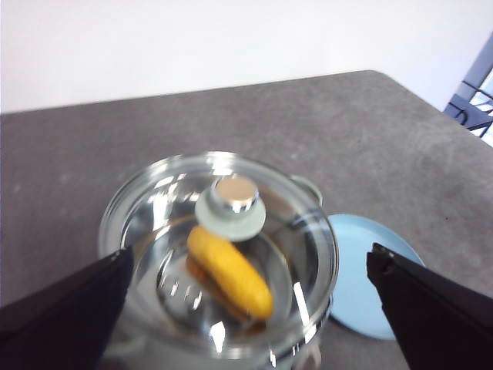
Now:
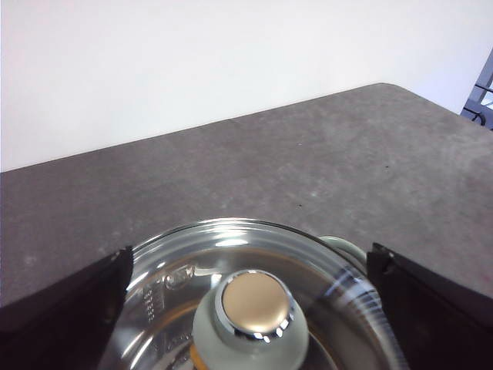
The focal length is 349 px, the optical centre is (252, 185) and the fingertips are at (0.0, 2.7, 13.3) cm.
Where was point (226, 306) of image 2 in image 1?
[218, 191]
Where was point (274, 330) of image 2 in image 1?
[244, 205]
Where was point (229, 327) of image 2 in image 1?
[219, 202]
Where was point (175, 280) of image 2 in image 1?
[181, 193]
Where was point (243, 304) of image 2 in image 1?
[228, 191]
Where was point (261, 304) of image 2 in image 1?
[239, 193]
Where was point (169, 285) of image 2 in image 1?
[176, 198]
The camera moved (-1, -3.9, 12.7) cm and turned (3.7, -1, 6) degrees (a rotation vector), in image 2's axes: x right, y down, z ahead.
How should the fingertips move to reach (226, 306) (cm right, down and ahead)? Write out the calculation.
Same point in image 1: (218, 191)
Lens distortion: small
With the camera's turn undone = (218, 191) rotated by (-3.7, 1, -6) degrees = (226, 217)
Parallax in y = 217 - 306 = -89 px
Pixels from centre = 217 - 185 = 32 px
Depth = (focal length * move down - pixels from centre * move ahead) / parallax = (349 * (-3.9) - 32 * 12.7) / (-89) = (-1361.1 - 406.4) / (-89) = -1767.5 / (-89) = 19.9 cm
Right of the camera = (x - centre x) * depth / focal length = (226 - 252) * 19.9 / 349 = -1.5 cm
Down from the camera = (y - centre y) * depth / focal length = (306 - 185) * 19.9 / 349 = 6.9 cm
Offset = (right, down, depth) - fingertips = (-1.5, 6.9, 19.9) - (0.0, 2.7, 13.3) = (-1.5, 4.2, 6.6) cm
If I closed now, would that point be between the fingertips? no
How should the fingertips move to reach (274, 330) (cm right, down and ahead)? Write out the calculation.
Same point in image 1: (244, 205)
Lens distortion: small
With the camera's turn undone = (244, 205) rotated by (-3.7, 1, -6) degrees = (253, 228)
Parallax in y = 228 - 330 = -102 px
Pixels from centre = 228 - 185 = 43 px
Depth = (focal length * move down - pixels from centre * move ahead) / parallax = (349 * (-3.9) - 43 * 12.7) / (-102) = (-1361.1 - 546.1) / (-102) = -1907.2 / (-102) = 18.7 cm
Right of the camera = (x - centre x) * depth / focal length = (274 - 252) * 18.7 / 349 = 1.2 cm
Down from the camera = (y - centre y) * depth / focal length = (330 - 185) * 18.7 / 349 = 7.8 cm
Offset = (right, down, depth) - fingertips = (1.2, 7.8, 18.7) - (0.0, 2.7, 13.3) = (1.2, 5.1, 5.4) cm
If I closed now, would that point be between the fingertips? no
